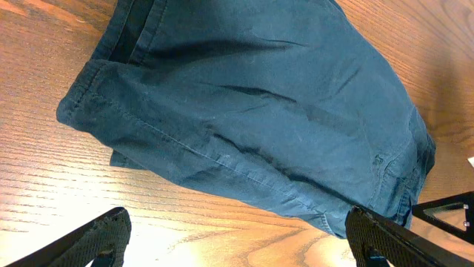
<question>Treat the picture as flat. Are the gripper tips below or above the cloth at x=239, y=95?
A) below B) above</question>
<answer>A</answer>
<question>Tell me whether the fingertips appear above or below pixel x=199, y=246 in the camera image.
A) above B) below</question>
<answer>A</answer>
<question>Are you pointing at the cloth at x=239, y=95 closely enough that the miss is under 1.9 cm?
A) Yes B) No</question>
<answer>A</answer>
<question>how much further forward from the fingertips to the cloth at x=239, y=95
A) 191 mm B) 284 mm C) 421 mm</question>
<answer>A</answer>
